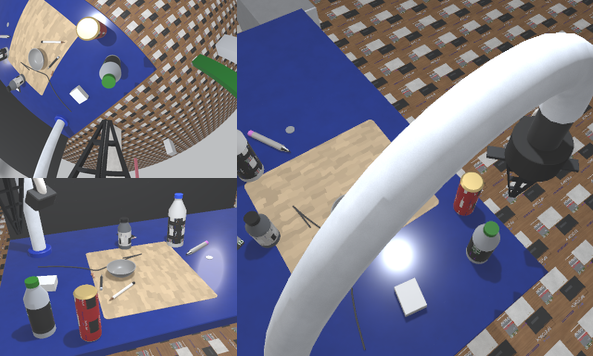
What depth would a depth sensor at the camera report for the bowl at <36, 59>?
31.6 centimeters
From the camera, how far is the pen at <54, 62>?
32.5 centimeters
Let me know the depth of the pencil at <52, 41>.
28.4 centimeters
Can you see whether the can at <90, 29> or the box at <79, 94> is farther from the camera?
the box
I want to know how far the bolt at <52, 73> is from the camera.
35.1 centimeters
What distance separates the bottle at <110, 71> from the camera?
22.3 centimeters
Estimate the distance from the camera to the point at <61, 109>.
46.4 centimeters
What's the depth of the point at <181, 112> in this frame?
159.3 centimeters
